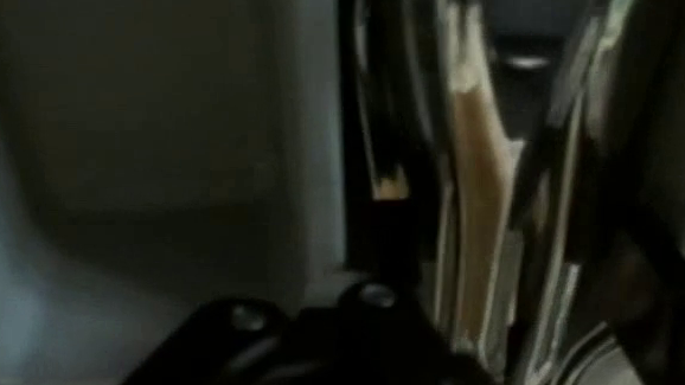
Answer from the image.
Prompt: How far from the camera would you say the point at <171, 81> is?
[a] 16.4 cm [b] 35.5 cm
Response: [a] 16.4 cm

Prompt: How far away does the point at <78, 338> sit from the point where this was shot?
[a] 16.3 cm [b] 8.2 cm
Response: [a] 16.3 cm

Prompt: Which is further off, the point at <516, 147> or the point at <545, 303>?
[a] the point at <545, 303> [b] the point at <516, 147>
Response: [a] the point at <545, 303>

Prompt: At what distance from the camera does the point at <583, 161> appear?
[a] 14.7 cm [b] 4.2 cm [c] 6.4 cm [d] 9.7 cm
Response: [a] 14.7 cm

